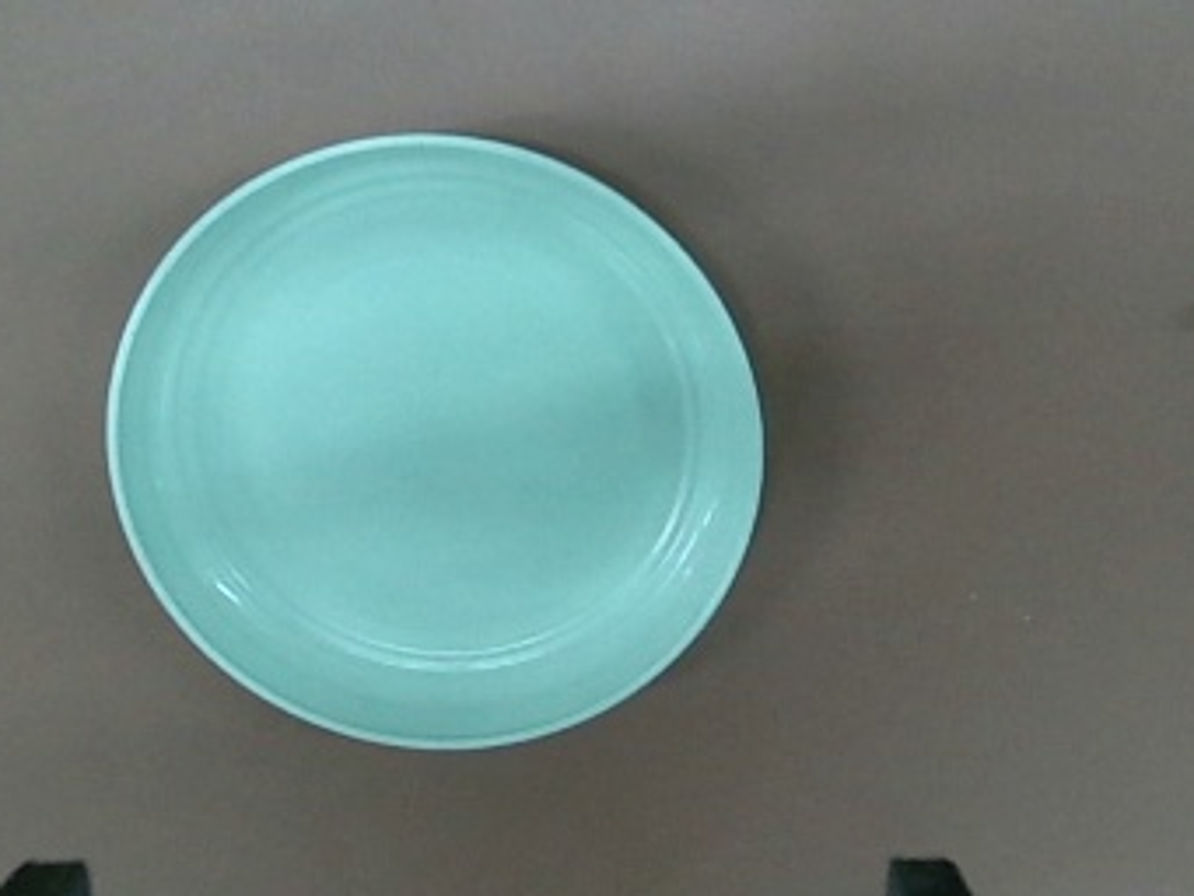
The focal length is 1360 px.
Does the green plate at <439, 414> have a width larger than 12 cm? yes
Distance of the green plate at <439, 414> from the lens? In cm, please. roughly 43 cm
